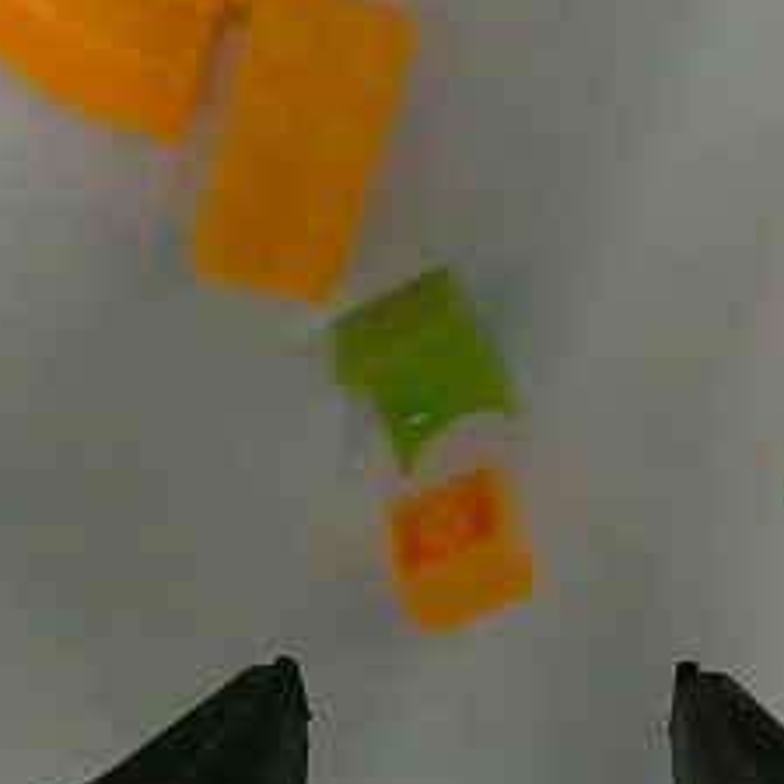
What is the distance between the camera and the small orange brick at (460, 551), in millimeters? Approximately 168 mm
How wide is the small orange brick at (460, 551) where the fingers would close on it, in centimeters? Approximately 1.7 cm
